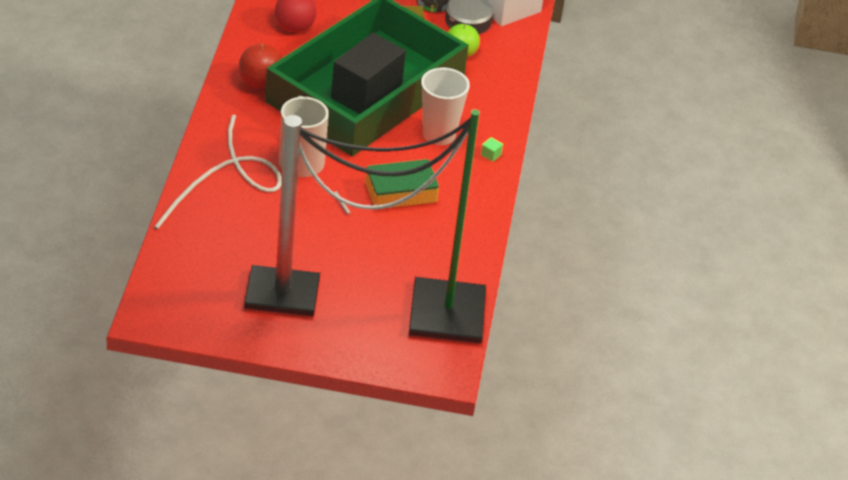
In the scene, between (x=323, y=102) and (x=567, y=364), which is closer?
(x=323, y=102)

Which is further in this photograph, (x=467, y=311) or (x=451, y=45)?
(x=451, y=45)

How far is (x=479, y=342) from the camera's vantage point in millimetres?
3242

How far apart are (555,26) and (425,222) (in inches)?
72.57

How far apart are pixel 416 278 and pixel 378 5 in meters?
0.64

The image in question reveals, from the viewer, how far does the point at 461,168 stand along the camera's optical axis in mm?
3537

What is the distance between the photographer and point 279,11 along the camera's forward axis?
3.72m

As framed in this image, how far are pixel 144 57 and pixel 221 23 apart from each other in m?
0.23

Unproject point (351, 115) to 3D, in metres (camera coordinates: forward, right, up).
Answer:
(3.606, -0.124, 0.213)

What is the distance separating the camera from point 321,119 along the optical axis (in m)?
3.48

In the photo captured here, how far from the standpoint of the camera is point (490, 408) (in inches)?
167.20

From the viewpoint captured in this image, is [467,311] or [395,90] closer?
[467,311]

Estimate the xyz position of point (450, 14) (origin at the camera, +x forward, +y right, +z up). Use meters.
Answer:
(3.788, 0.048, 0.405)

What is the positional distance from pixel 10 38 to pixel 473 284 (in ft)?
6.63

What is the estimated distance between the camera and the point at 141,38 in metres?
5.00

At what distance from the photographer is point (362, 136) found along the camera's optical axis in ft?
11.56

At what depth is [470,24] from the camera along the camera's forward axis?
3.78 metres
